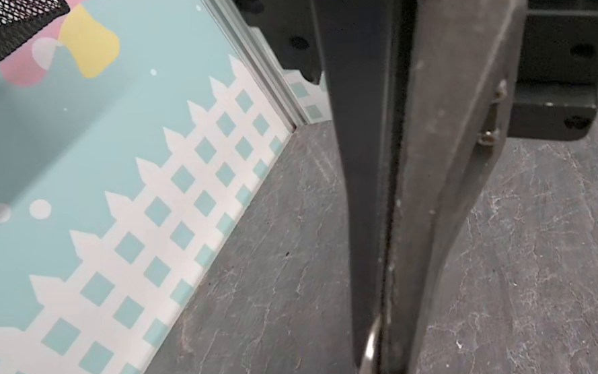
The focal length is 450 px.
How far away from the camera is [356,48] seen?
0.319 ft

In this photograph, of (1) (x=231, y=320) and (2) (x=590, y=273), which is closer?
(2) (x=590, y=273)

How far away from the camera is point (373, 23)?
96 millimetres

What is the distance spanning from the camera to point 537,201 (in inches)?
16.86

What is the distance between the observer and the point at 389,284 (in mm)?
91

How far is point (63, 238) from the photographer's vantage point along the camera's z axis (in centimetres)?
59.9

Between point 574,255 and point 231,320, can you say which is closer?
point 574,255

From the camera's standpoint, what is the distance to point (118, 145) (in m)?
0.655

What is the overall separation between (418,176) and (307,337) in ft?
1.390

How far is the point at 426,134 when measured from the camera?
8.9 centimetres

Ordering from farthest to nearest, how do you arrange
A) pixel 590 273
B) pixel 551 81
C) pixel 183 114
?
pixel 183 114 → pixel 590 273 → pixel 551 81

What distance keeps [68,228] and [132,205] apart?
0.082 meters

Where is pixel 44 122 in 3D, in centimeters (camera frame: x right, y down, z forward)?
(-28.5, -7.1, 59.7)

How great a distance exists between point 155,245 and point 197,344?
0.161 meters

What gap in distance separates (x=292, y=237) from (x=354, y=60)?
0.535 meters

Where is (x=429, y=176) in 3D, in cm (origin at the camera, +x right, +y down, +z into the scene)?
(2.7, -0.2, 8.8)

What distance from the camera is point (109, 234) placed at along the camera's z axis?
0.637 metres
